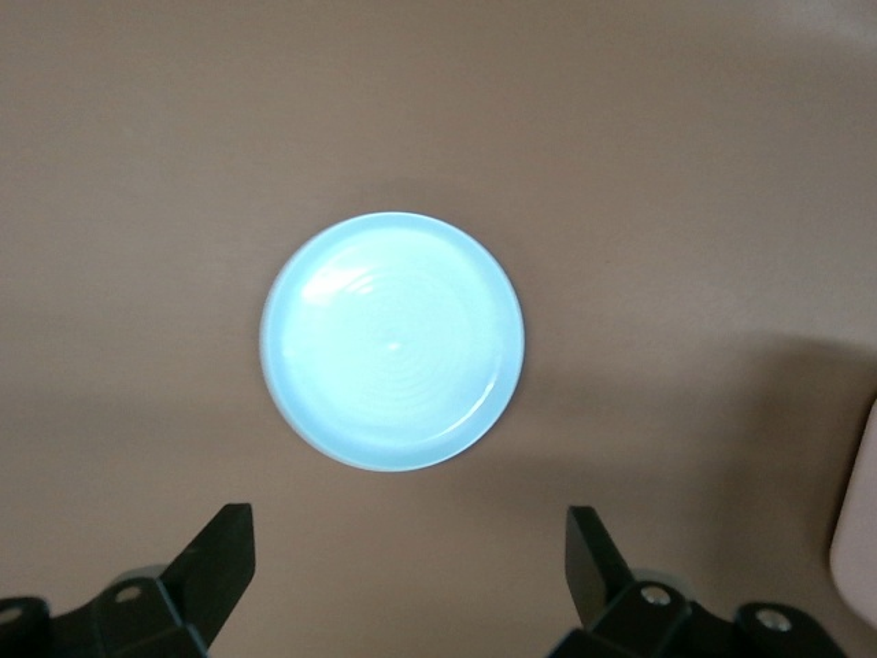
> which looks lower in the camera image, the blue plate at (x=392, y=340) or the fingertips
the fingertips
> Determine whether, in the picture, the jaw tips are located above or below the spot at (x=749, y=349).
below
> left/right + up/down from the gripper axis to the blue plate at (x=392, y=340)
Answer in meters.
0.027m left, 0.037m up
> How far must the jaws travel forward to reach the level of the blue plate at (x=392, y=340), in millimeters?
235mm
